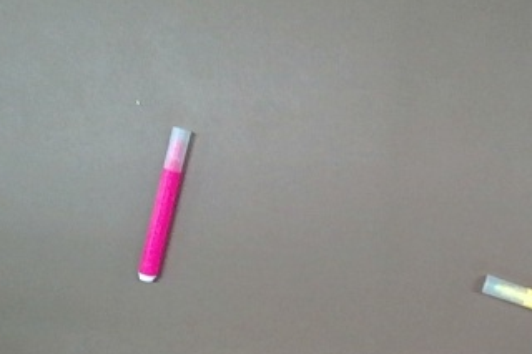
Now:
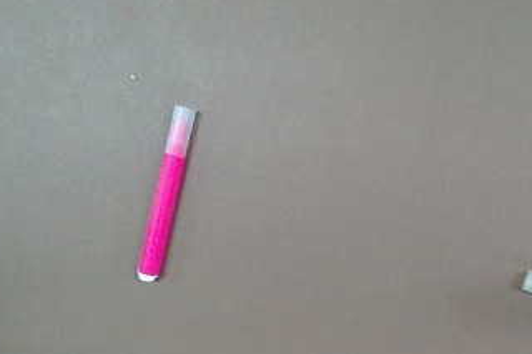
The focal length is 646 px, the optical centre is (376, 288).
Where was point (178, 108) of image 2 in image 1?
[175, 130]
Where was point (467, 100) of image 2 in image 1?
[430, 121]
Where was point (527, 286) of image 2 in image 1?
[485, 289]
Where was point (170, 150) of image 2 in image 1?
[168, 166]
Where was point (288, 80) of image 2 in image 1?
[271, 104]
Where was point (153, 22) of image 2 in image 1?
[155, 55]
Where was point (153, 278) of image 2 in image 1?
[152, 279]
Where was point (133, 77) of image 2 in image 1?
[138, 102]
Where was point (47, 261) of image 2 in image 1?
[60, 263]
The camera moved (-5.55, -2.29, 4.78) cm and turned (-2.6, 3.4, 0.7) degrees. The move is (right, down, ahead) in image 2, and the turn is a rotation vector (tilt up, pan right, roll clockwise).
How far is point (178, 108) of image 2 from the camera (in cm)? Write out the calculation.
Match in image 1: (175, 130)
Lens distortion: small
With the camera's turn undone = (175, 130) rotated by (2.6, -3.4, -0.7) degrees = (127, 98)
Parallax in x = 127 − 178 = -51 px
Pixels from centre = 127 − 376 = -249 px
Depth = (focal length × move right − pixels from centre × move ahead) / parallax = (646 × (-5.55) − (-249) × 4.78) / (-51) = (-3585.3 − (-1190.22)) / (-51) = -2395.08 / (-51) = 47.0 cm
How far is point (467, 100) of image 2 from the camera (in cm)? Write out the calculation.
Match in image 1: (430, 121)
Lens distortion: small
With the camera's turn undone = (430, 121) rotated by (2.6, -3.4, -0.7) degrees = (390, 89)
Parallax in x = 390 − 467 = -77 px
Pixels from centre = 390 − 376 = 14 px
Depth = (focal length × move right − pixels from centre × move ahead) / parallax = (646 × (-5.55) − 14 × 4.78) / (-77) = (-3585.3 − 66.92) / (-77) = -3652.22 / (-77) = 47.4 cm
